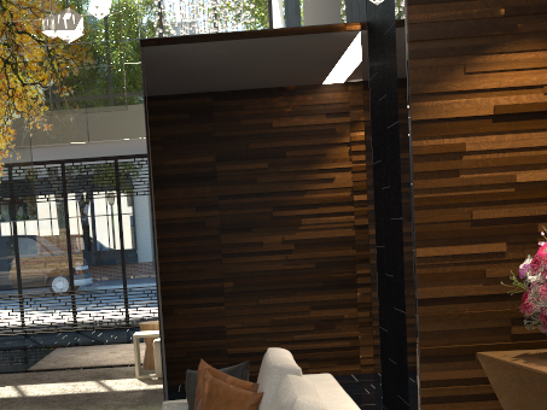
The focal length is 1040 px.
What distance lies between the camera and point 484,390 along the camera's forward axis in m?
5.93

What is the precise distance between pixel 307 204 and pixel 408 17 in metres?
4.40

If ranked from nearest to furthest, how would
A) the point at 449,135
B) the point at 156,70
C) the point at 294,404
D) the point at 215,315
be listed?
the point at 294,404, the point at 449,135, the point at 156,70, the point at 215,315

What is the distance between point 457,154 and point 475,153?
99 mm

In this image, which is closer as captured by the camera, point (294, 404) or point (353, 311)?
point (294, 404)

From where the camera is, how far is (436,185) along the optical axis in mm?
5949

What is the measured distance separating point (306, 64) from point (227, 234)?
1987 millimetres

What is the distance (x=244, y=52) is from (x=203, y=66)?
623 mm

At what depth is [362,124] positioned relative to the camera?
33.8 feet

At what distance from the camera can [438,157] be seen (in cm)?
597

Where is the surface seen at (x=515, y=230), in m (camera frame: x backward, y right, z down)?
(-5.96, 1.33, 0.16)

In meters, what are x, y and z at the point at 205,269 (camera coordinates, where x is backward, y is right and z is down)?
(-10.17, -0.66, 0.63)

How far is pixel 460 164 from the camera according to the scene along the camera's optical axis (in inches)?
234

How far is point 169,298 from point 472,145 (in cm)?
483

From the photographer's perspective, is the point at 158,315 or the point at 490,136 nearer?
the point at 490,136

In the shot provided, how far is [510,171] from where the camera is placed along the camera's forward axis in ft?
19.6

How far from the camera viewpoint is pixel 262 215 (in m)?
10.2

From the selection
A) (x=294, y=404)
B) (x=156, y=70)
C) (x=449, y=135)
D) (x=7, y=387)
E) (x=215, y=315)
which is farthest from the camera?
(x=215, y=315)

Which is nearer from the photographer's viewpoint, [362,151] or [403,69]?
[403,69]

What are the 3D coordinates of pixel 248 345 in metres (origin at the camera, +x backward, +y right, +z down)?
(-10.17, -0.24, 1.38)

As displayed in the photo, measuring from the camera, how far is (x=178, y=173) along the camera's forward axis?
1018 cm

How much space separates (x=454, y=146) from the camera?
5.95 m

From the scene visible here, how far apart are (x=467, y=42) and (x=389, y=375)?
2.22 meters
